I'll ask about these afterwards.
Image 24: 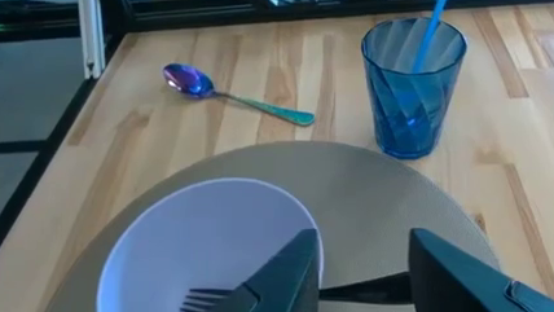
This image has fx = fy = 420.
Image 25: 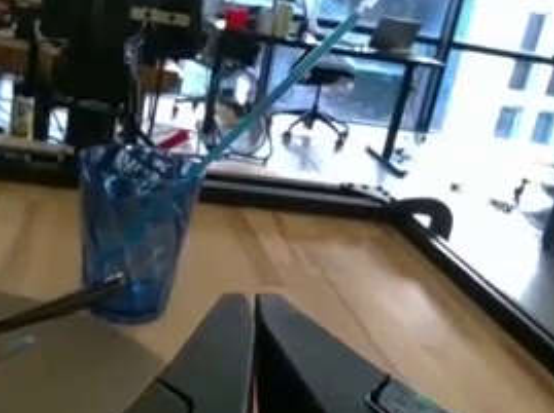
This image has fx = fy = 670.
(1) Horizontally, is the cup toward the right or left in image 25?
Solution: left
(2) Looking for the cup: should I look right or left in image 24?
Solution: right
